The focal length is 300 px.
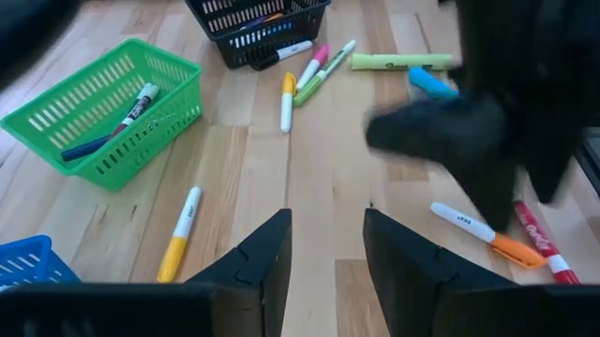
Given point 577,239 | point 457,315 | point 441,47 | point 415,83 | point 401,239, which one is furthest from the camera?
point 441,47

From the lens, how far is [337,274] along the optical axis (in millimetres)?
235

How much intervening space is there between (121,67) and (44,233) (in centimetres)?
18.6

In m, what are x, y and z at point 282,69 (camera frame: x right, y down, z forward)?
(-0.024, -0.127, 0.379)

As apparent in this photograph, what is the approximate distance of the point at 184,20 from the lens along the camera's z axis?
46.1 centimetres

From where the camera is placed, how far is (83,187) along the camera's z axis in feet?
0.960

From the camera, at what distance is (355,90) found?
1.154 ft

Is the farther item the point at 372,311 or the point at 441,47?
the point at 441,47

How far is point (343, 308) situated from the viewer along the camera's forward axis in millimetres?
221

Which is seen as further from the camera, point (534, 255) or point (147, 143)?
point (147, 143)

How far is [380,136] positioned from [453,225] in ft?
0.493

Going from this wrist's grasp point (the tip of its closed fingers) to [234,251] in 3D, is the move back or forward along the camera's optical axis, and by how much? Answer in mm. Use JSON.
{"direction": "back", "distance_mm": 37}

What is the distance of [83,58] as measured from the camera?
1.369 ft

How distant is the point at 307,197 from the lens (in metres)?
0.274

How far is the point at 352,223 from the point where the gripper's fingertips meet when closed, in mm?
155

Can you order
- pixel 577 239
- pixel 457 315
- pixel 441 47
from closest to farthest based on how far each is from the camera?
pixel 457 315
pixel 577 239
pixel 441 47

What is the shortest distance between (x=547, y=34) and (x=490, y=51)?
0.072 ft

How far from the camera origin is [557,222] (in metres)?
0.250

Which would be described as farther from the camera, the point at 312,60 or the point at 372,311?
the point at 312,60

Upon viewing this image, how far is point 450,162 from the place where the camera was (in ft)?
0.393

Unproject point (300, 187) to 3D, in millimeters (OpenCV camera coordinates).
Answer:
(-2, 15, 281)

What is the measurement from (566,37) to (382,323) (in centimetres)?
19.4

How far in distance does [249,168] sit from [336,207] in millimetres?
93

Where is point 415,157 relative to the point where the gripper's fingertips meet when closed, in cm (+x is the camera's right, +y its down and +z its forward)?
(4.0, -2.5, 2.3)

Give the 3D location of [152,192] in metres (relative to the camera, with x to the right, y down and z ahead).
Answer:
(-0.141, 0.020, 0.285)

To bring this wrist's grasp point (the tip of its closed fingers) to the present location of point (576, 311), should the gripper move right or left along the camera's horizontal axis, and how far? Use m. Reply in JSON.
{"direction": "right", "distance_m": 0.023}

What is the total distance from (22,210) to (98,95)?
13.4 centimetres
